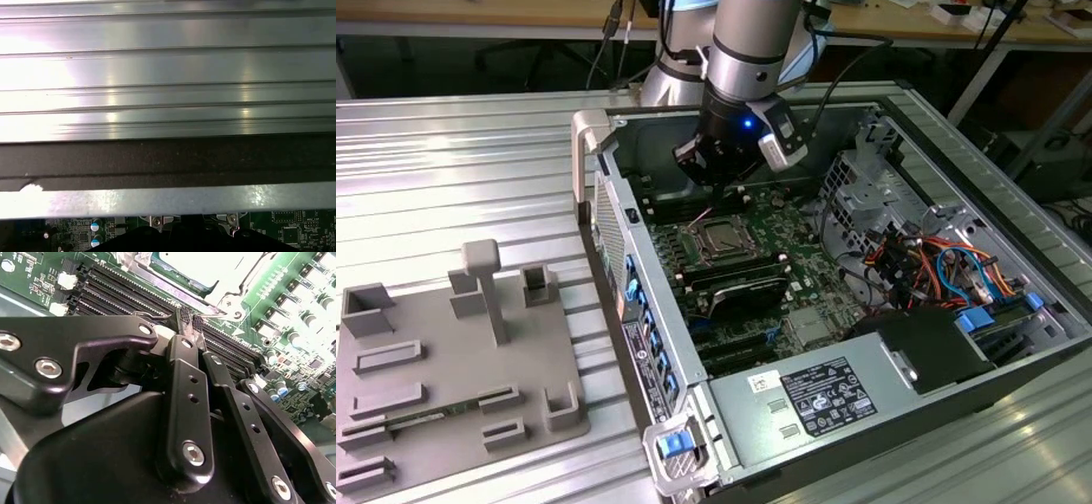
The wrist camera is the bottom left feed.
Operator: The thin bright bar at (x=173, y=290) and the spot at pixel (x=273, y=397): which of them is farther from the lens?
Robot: Farther: the spot at pixel (x=273, y=397)
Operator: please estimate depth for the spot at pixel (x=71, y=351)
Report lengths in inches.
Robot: Approximately 3.4 in.
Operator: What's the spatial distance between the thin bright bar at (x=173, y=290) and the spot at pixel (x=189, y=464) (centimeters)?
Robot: Somewhere around 13.4 cm.
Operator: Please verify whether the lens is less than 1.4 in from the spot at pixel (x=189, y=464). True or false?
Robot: False.
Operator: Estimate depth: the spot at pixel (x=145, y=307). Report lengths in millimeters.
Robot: Estimated at 183 mm.
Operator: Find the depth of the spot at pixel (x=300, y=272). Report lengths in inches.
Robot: Approximately 6.6 in.
